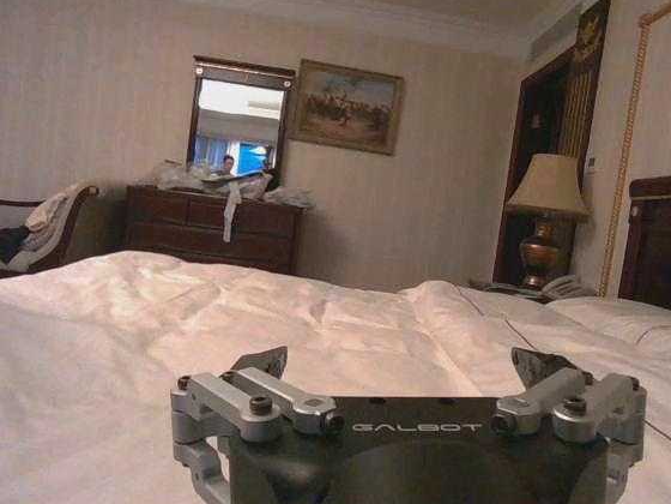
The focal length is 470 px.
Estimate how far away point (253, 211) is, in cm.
321.2
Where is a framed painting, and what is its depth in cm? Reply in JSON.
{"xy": [348, 107], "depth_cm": 371.3}
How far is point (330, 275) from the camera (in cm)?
380.7
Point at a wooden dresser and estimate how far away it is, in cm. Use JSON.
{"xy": [176, 223], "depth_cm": 317.0}
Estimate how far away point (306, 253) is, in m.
3.776
